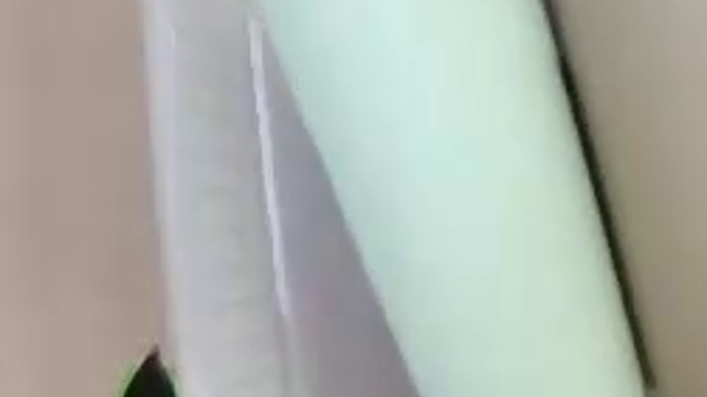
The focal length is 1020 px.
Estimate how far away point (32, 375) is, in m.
0.36
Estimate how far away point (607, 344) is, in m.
0.27
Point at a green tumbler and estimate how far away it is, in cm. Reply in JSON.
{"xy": [438, 159], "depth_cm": 26.1}
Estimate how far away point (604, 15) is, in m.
0.27
